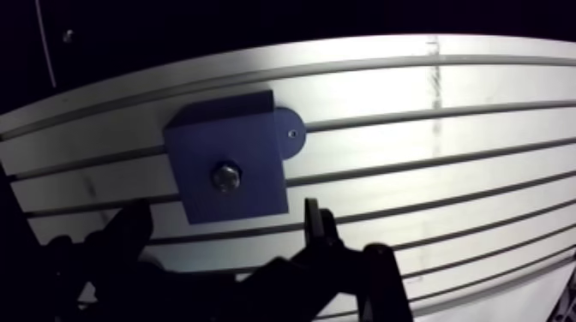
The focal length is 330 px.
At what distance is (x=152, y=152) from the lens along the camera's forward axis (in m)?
0.287

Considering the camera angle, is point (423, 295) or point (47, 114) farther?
point (423, 295)

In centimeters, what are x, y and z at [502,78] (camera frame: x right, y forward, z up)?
(21.5, 26.3, 9.0)

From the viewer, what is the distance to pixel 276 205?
228 millimetres

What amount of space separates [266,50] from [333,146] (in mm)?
101

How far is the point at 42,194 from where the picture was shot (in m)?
0.295

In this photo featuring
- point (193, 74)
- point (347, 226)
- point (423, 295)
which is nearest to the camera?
point (193, 74)

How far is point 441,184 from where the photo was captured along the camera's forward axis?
0.310m

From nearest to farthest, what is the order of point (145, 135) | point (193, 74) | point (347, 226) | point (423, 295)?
point (193, 74) → point (145, 135) → point (347, 226) → point (423, 295)

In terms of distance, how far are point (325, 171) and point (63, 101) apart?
0.845 ft

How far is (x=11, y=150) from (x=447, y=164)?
467 millimetres

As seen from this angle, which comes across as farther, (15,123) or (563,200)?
(563,200)

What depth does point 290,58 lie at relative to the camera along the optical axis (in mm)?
253

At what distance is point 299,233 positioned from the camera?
1.068 ft

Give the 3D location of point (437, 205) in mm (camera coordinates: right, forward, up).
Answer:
(164, 324, -38)

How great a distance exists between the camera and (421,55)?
0.255m

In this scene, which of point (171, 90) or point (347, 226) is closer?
point (171, 90)

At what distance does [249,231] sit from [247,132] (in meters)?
0.150

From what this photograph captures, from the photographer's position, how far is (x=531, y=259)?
0.377 m

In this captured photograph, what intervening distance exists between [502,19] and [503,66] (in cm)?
4.8

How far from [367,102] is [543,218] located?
320 mm

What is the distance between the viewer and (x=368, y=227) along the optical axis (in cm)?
32.8

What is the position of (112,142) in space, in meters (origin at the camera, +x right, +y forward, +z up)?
(-0.160, 0.275, 0.025)
